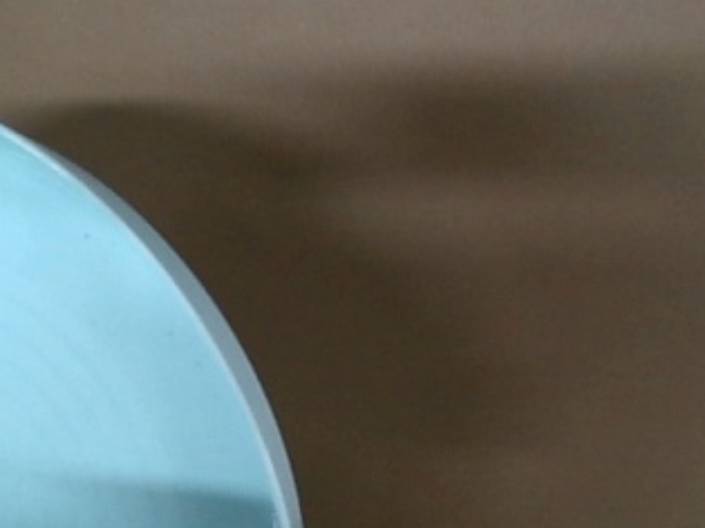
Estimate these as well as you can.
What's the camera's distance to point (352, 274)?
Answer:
Its depth is about 28.0 cm.
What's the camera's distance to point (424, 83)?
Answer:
Its depth is about 26.1 cm.
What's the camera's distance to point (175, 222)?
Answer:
Its depth is about 28.2 cm.
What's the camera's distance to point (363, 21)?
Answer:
Its depth is about 25.8 cm.
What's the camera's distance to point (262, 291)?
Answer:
Its depth is about 28.5 cm.
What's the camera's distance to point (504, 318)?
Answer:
Its depth is about 27.9 cm.
